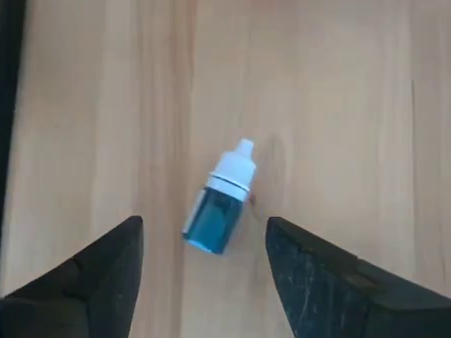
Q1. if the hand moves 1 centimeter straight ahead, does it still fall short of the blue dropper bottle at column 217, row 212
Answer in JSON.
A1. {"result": true}

